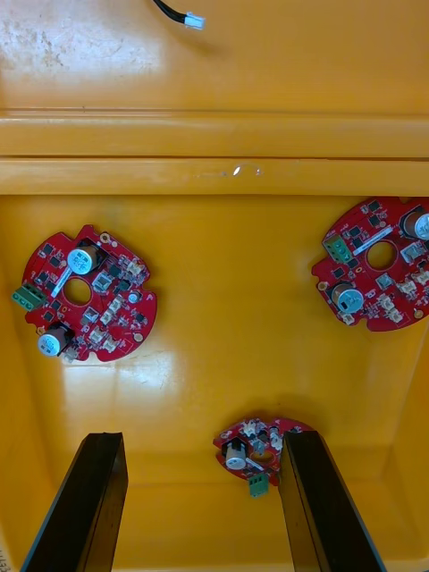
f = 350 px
Comparing the spot at (231, 172) and the spot at (414, 486), the smaller distance from the camera belongs to the spot at (231, 172).
Comparing the spot at (383, 205) and the spot at (103, 22), the smaller distance from the camera belongs to the spot at (103, 22).
Comparing the spot at (361, 219) and the spot at (188, 482), the smaller distance from the camera belongs to the spot at (361, 219).
From the lens, the spot at (215, 88) is about 194 millimetres away.
The Euclidean distance from the spot at (188, 482) to the spot at (414, 486) measures 190 millimetres.
The spot at (103, 22) and the spot at (361, 219) are 185 millimetres apart.
